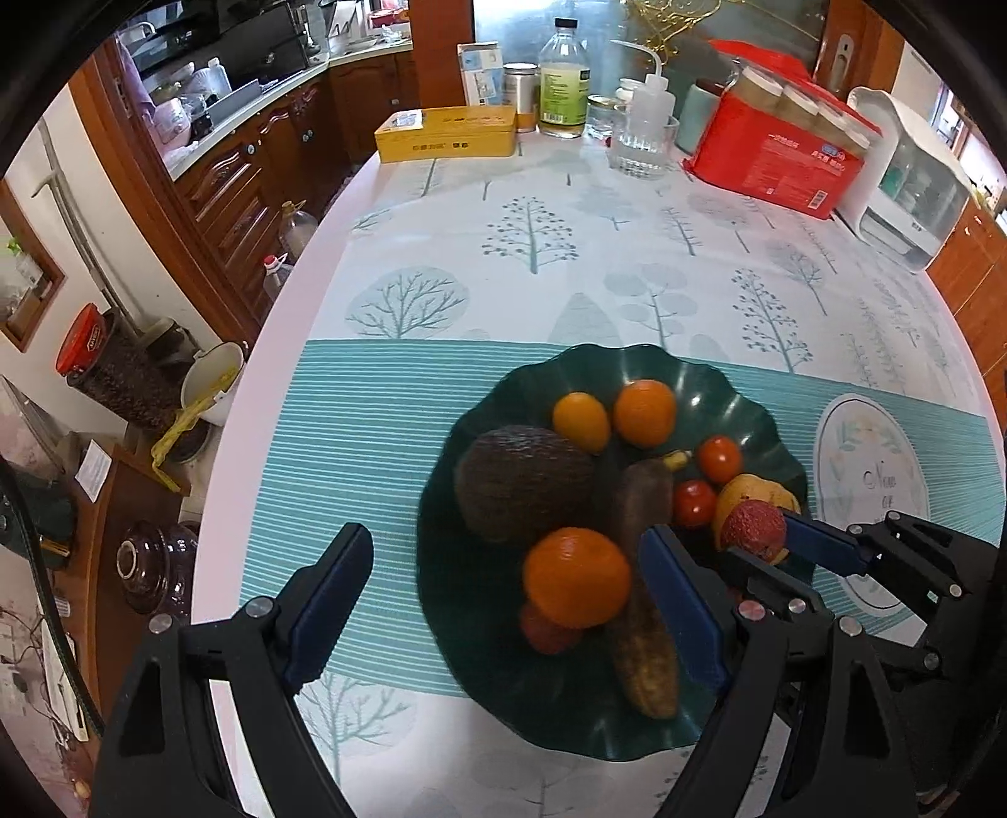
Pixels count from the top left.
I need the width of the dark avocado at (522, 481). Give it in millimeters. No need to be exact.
64mm
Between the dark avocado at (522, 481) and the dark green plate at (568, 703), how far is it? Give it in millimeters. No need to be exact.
118mm
